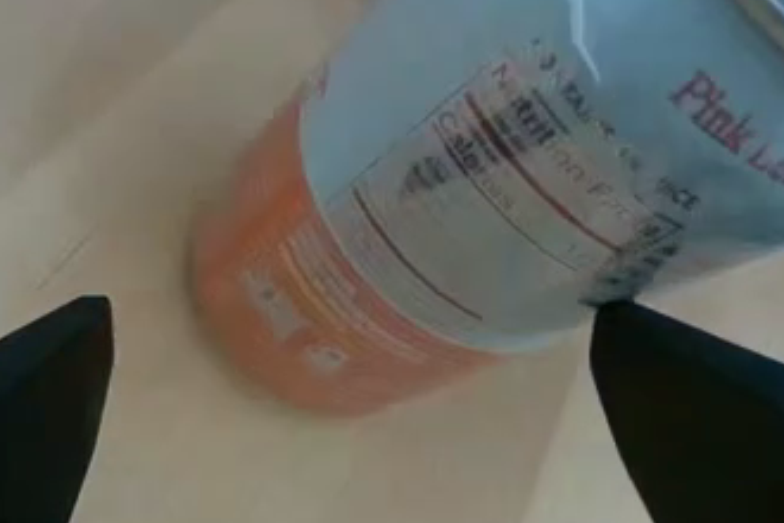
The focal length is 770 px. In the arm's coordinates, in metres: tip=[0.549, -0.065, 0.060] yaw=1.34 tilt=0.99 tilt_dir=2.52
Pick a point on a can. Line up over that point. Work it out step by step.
Can: at (557, 115)
Spot straight below the gripper: (181, 421)
Error right in the picture ~ 0.006 m
Error up in the picture ~ 0.017 m
Picture right, in the arm's axes = (cos(yaw), sin(yaw)) = (cos(1.34), sin(1.34)) = (0.229, 0.973)
Picture up, in the arm's axes = (-sin(yaw), cos(yaw)) = (-0.973, 0.229)
Move = error right * picture right + error up * picture up = 0.006 * (0.229, 0.973) + 0.017 * (-0.973, 0.229) = (-0.015, 0.010) m
New position = tip + move = (0.549, -0.065) + (-0.015, 0.010) = (0.534, -0.055) m
Length of the move = sqrt((-0.015)**2 + 0.010**2) = 0.018 m
Lined up to begin with (within 0.02 m)? 0.018 < 0.02, so yes
